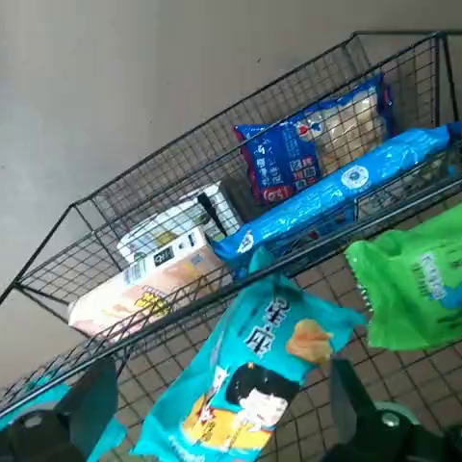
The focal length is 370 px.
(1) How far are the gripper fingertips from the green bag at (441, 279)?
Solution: Roughly 9.1 cm.
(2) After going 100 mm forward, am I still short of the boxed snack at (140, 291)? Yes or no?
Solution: yes
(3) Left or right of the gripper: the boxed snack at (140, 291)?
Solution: Left!
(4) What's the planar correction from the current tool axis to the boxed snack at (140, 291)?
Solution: Left 9.1 cm / down 2.1 cm.
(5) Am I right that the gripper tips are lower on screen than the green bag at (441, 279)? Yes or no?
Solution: Yes.
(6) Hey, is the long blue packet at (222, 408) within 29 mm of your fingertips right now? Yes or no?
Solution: yes
